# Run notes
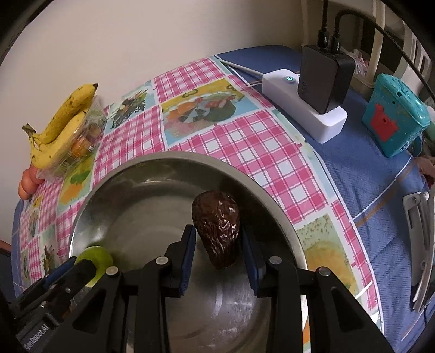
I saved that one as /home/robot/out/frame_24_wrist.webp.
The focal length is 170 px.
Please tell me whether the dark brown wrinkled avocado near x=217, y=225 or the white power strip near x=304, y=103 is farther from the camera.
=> the white power strip
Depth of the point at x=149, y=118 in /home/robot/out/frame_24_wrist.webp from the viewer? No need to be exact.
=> 228 mm
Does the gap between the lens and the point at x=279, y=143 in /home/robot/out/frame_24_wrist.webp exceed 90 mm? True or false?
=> true
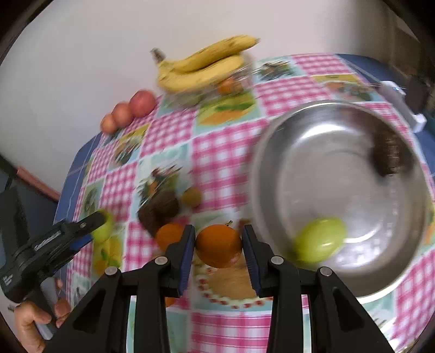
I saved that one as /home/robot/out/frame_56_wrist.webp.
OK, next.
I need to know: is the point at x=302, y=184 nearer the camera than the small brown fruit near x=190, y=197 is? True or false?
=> true
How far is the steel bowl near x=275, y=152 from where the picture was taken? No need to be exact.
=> 183 mm
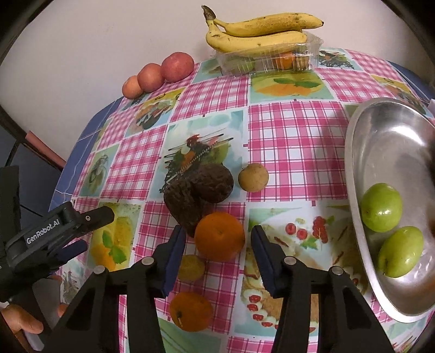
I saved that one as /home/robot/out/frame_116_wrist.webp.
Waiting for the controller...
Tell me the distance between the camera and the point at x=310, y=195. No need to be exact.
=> 131 mm
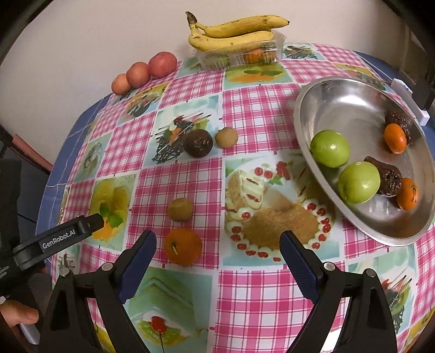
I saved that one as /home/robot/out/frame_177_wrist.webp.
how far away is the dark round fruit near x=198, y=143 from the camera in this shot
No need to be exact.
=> 179 mm
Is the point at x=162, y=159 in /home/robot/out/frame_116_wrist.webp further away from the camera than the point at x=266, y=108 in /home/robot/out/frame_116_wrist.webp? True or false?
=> true
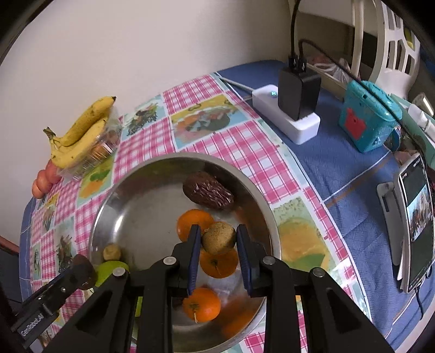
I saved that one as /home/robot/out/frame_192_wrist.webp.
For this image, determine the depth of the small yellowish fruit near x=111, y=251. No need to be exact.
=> 174 mm
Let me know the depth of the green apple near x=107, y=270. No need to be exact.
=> 146 mm
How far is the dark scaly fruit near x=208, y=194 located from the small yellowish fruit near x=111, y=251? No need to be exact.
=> 150 mm
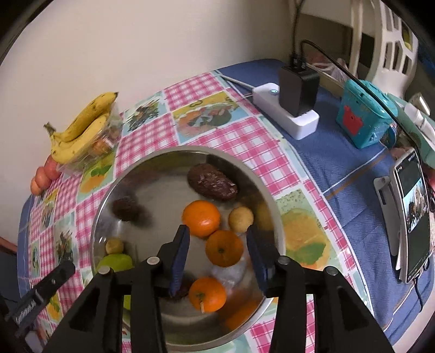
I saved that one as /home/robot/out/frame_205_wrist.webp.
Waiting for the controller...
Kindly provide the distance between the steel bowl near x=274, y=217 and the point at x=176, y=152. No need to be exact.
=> 137 mm
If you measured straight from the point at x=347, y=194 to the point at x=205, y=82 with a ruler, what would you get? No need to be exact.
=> 357 mm
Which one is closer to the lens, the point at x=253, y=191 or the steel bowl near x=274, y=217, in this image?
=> the steel bowl near x=274, y=217
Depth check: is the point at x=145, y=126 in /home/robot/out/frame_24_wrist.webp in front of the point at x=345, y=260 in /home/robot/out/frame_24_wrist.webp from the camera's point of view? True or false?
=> false
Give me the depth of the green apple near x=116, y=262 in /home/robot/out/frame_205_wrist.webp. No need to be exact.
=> 153 mm
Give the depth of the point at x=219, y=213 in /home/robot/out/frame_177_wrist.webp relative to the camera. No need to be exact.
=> 169 mm
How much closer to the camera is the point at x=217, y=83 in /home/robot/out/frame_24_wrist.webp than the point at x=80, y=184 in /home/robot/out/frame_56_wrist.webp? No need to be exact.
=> 183 mm
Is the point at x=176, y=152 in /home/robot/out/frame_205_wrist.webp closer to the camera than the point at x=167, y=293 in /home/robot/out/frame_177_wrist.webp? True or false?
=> false
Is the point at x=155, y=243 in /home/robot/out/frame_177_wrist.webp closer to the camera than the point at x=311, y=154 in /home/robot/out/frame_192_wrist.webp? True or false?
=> true
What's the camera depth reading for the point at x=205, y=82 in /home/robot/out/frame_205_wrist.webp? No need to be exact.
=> 330 mm
